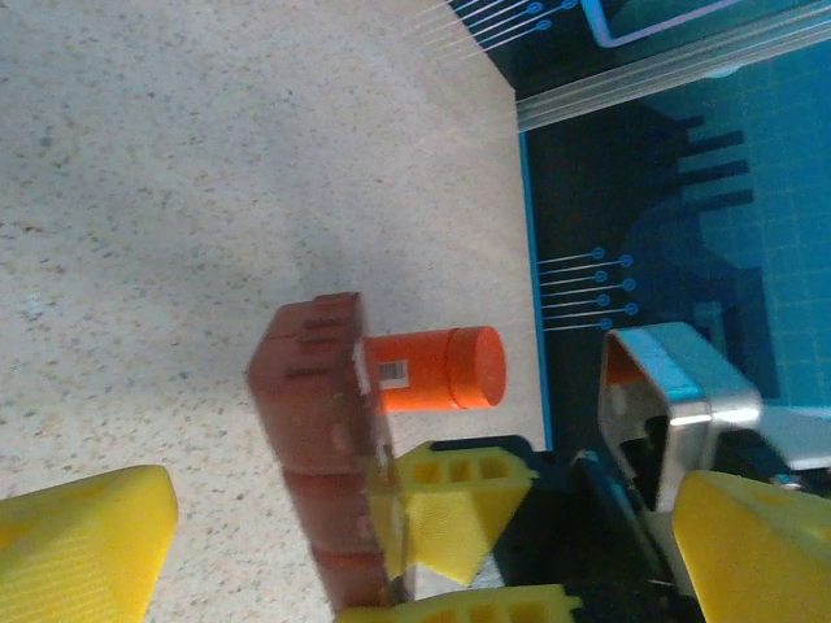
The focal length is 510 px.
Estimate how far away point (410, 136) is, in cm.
48.9
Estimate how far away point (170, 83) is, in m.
0.266
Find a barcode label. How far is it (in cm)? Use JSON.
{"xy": [394, 370], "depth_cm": 32.1}
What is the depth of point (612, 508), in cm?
16.5
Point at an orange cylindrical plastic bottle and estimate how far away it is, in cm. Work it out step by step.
Position in the image: (451, 369)
Endpoints: (434, 331), (442, 409)
Size in the image = √((442 − 434)² + (409 − 331)²) = 78 px
True size ≈ 4.8 cm
Depth = focal length × true size ÷ size in the image = 510 × 4.8 ÷ 78 = 31.4 cm
